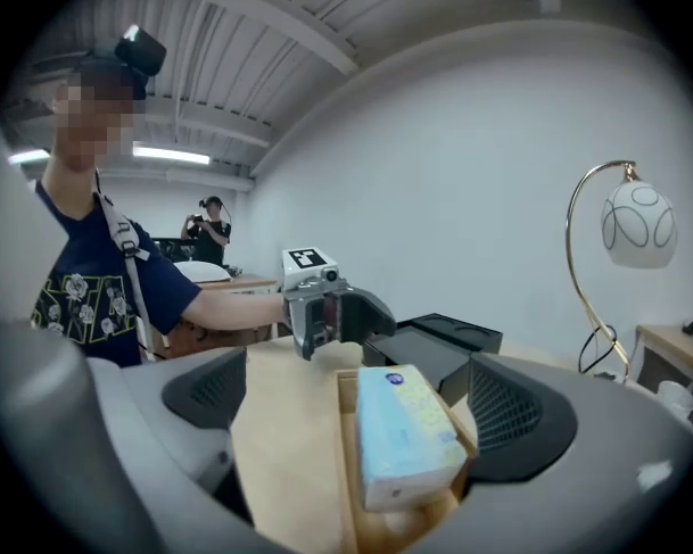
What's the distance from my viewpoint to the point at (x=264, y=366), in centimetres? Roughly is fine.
35 cm
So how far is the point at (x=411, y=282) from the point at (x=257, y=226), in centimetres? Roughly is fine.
256 cm
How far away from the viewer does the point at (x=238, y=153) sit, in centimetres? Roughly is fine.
240 cm
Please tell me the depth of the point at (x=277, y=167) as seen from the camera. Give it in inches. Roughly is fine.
78 in
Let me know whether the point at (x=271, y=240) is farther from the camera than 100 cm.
yes
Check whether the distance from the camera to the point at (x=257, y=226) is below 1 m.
no
